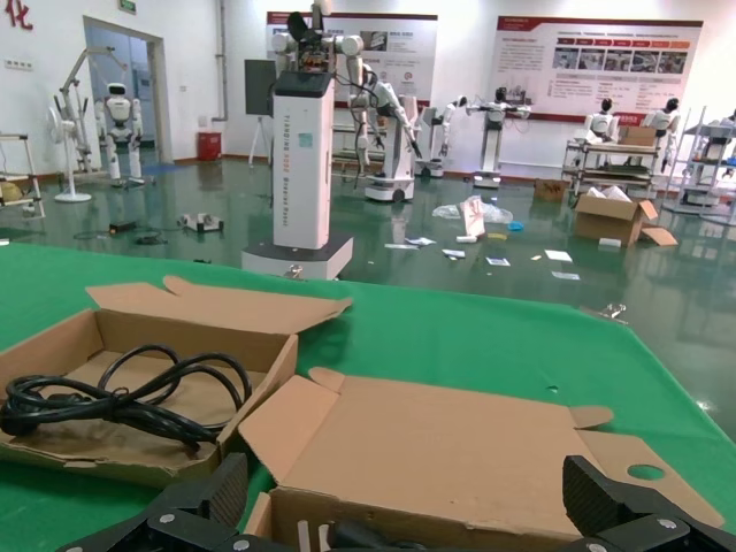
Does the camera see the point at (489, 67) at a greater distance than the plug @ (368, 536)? Yep
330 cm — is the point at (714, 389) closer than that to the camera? Yep
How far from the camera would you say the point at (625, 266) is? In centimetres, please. Estimated at 378 cm.
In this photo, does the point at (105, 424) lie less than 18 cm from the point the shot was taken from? Nope
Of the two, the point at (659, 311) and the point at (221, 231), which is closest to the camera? The nearer one is the point at (659, 311).
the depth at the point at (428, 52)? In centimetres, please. Around 614 cm.
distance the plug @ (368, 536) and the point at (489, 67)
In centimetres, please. Around 676 cm, point to point.
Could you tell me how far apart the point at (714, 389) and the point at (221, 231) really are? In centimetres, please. I'd say 373 cm.
